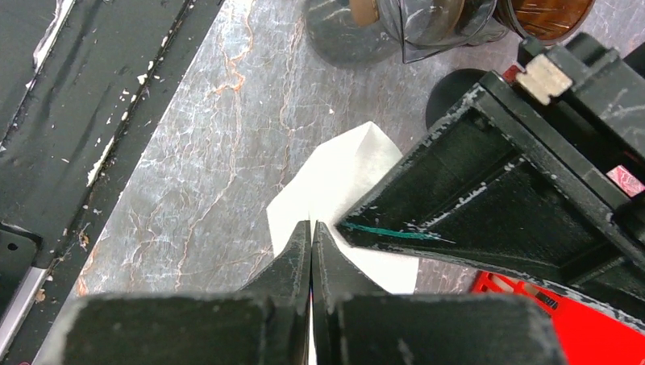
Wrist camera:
- Please report how much more distance separates the camera from the surface at (x=48, y=197) than from the surface at (x=611, y=95). Roughly is fine.
- 7 inches
- For my depth test, please say which of the surface at (x=622, y=226) and the surface at (x=212, y=109) is the farther object.
- The surface at (x=212, y=109)
- What depth does the camera see the surface at (x=305, y=262) at? Roughly is fine.
- 4 inches
